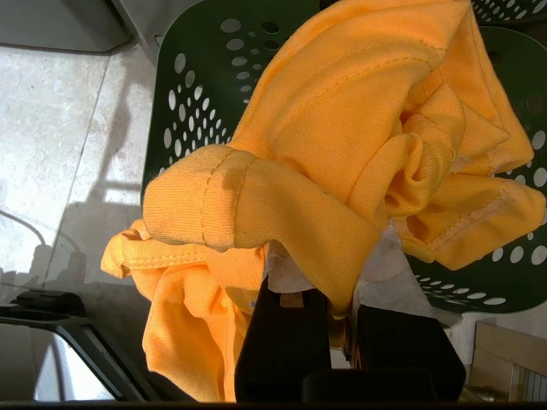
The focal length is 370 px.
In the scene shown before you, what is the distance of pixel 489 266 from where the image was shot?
0.41m

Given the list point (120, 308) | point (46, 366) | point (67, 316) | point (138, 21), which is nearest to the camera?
point (46, 366)

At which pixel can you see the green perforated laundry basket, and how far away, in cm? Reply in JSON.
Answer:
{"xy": [198, 85], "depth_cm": 41.7}

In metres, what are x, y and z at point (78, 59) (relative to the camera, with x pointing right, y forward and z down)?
(-0.341, 0.673, -0.256)

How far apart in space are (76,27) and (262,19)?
14.44 inches

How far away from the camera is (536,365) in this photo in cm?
43.7

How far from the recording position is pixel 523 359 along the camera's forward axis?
45.9 cm

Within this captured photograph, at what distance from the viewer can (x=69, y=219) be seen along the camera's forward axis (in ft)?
2.06

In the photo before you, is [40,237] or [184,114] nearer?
[184,114]

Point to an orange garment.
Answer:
(329, 131)

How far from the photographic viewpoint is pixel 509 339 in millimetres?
499

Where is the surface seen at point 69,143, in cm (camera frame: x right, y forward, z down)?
(-34.4, 65.0, -10.4)

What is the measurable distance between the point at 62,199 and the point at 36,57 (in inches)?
10.21

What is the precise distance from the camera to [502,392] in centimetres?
50.1

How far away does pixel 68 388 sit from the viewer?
0.36m

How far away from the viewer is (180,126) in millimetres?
394

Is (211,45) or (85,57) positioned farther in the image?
(85,57)

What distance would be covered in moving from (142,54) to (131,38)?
0.109 ft

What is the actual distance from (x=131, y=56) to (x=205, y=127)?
0.32m
